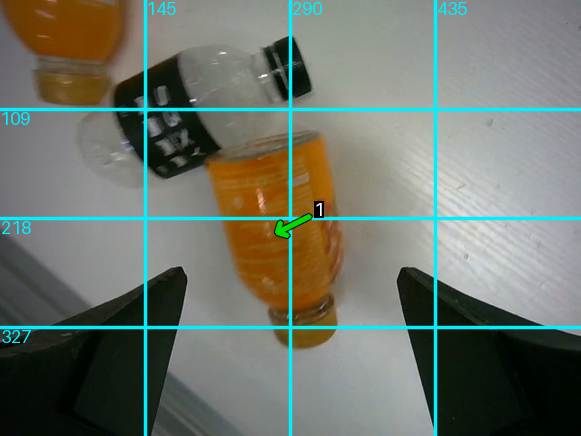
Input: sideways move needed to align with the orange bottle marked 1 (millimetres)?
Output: My estimate is 6 mm to the left.
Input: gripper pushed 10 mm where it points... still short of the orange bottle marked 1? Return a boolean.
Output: True
